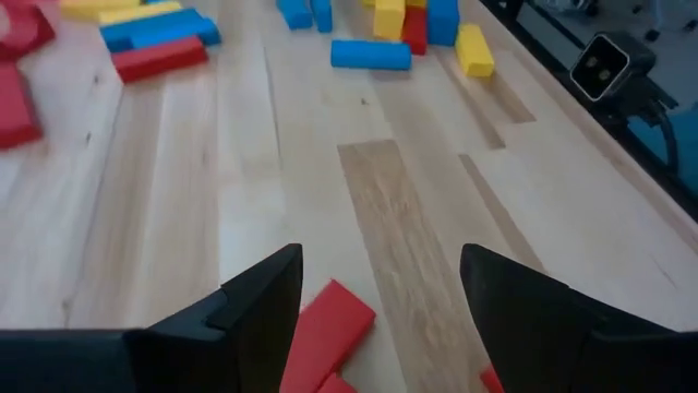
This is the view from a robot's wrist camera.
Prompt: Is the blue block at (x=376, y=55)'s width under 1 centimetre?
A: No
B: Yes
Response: A

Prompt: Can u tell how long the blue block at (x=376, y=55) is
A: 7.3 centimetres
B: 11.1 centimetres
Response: A

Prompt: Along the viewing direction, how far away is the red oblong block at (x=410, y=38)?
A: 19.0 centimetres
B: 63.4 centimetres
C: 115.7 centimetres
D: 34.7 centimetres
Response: D

